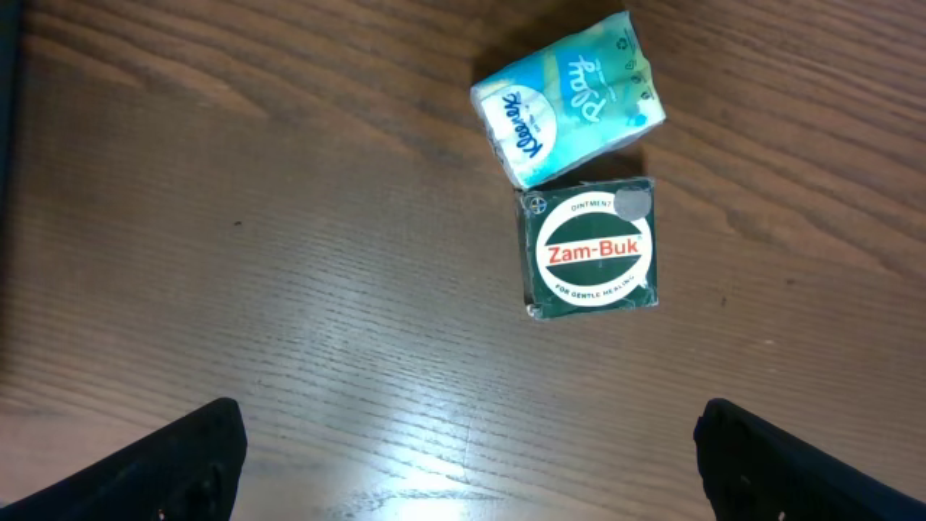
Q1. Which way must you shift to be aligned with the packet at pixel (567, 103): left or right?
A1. Right

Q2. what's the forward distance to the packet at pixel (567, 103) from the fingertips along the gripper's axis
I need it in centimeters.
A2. 14.1 cm

